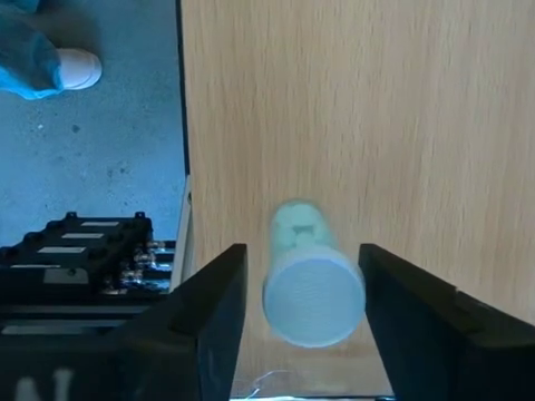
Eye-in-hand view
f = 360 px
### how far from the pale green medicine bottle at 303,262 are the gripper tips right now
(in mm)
29 mm, roughly.

